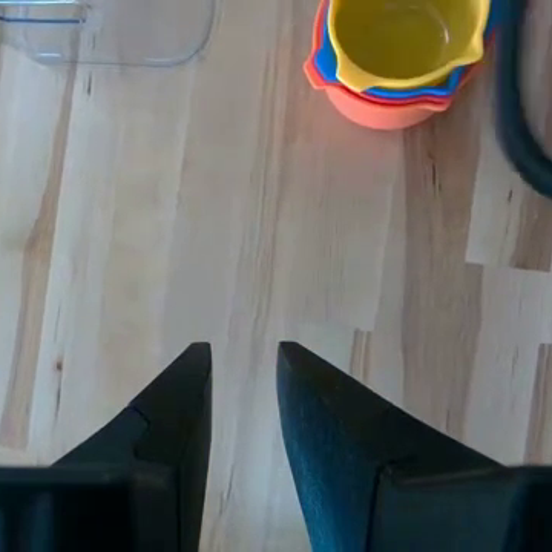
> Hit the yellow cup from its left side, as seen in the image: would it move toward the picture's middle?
no
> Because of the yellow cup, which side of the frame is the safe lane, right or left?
left
